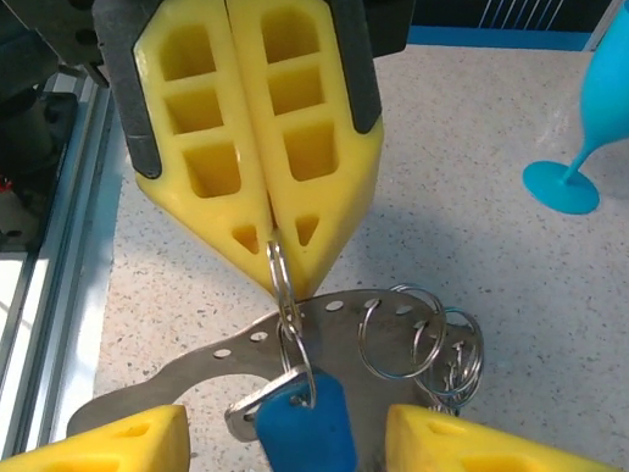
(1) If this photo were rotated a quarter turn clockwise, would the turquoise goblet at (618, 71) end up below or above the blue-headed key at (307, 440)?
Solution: Below
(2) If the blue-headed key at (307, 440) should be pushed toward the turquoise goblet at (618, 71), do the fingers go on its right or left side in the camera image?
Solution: Left
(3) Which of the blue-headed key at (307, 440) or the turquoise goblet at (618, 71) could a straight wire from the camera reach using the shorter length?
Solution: The blue-headed key
